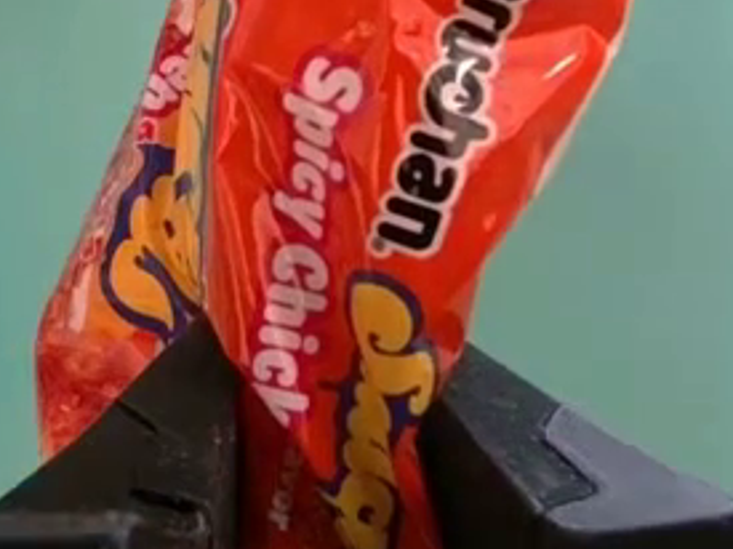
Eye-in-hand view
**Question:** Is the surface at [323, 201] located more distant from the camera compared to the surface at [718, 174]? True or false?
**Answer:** False.

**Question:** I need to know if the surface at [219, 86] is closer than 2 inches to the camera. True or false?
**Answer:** False.

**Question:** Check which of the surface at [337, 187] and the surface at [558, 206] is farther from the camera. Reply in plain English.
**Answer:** The surface at [558, 206], it's more distant.

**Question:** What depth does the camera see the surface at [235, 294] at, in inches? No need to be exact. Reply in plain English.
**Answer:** Close to 3 inches.

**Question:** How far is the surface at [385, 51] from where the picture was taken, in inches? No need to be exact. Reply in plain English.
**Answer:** It's roughly 3 inches from the lens.

